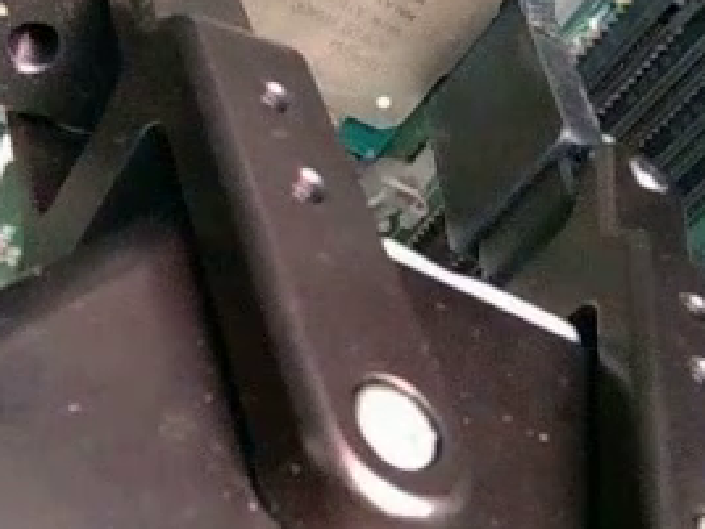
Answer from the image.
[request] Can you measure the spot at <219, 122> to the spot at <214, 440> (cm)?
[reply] 2.4 centimetres
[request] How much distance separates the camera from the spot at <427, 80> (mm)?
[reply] 155 millimetres
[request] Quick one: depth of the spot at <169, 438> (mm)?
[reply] 61 millimetres
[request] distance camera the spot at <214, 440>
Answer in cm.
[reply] 6.2 centimetres
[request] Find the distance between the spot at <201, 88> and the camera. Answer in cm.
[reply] 7.7 centimetres
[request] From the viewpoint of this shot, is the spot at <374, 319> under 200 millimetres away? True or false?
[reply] true
